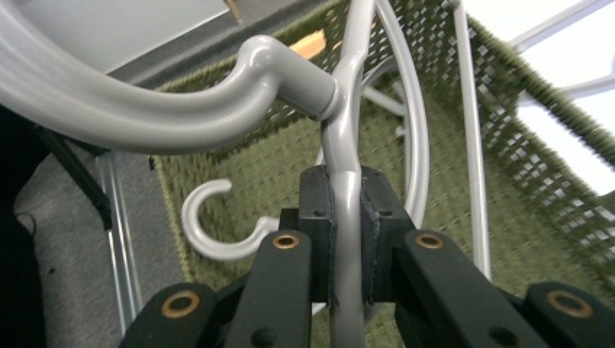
- Determine whether the point at column 373, row 203 or the point at column 530, row 139 is closer to the camera.
[A] the point at column 373, row 203 [B] the point at column 530, row 139
- [A]
- The point at column 124, row 42 vs the point at column 338, row 34, which is nearer the lens?
[A] the point at column 338, row 34 [B] the point at column 124, row 42
- [A]
- how far away is the point at column 173, row 176 from the point at column 530, row 139
[A] 445 millimeters [B] 265 millimeters
- [B]
- So which is further, the point at column 173, row 176 or the point at column 347, row 181?
[A] the point at column 173, row 176 [B] the point at column 347, row 181
- [A]
- What is the distance between the camera and the point at column 84, row 36?
[A] 531 millimeters [B] 129 millimeters [C] 1076 millimeters [D] 262 millimeters
- [C]
- How far off is the point at column 84, row 36 from the point at column 373, row 203?
[A] 931 millimeters [B] 1354 millimeters [C] 641 millimeters [D] 441 millimeters
- [B]
